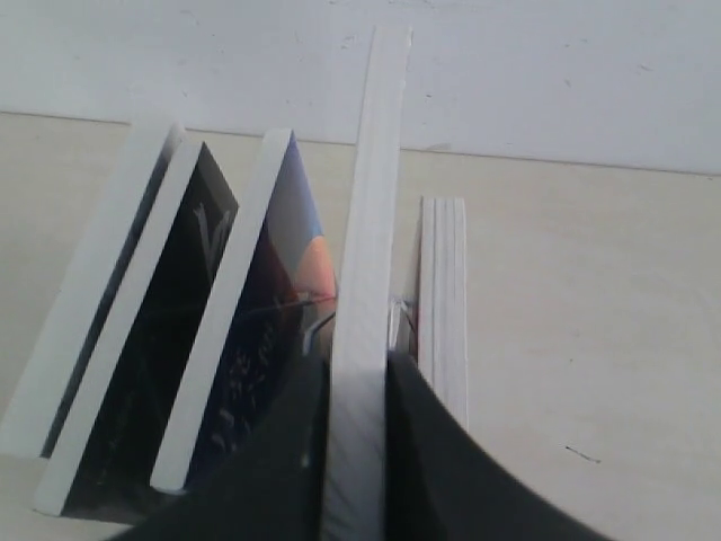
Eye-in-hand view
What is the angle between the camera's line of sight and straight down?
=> 26 deg
